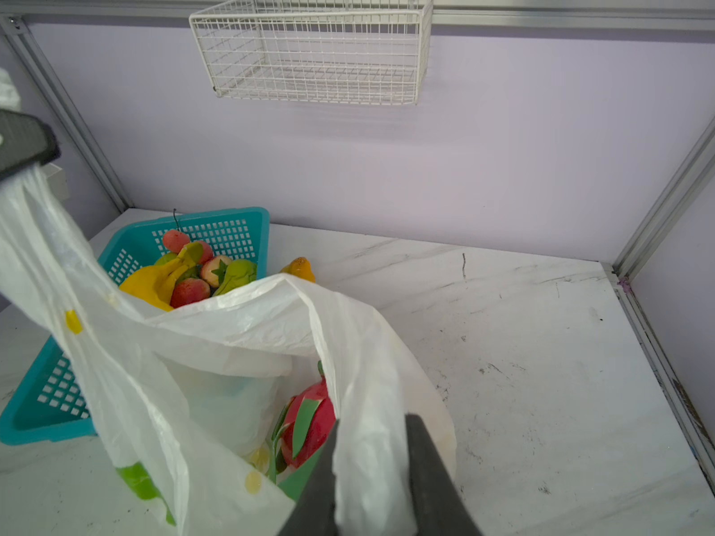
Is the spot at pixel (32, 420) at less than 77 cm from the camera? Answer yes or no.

Yes

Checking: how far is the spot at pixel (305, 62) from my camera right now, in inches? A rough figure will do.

19 in

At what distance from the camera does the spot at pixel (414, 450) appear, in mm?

73 mm

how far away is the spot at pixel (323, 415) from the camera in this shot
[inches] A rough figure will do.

13 in

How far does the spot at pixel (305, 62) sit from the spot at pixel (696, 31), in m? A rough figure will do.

0.54 m

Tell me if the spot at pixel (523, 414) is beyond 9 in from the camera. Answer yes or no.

Yes

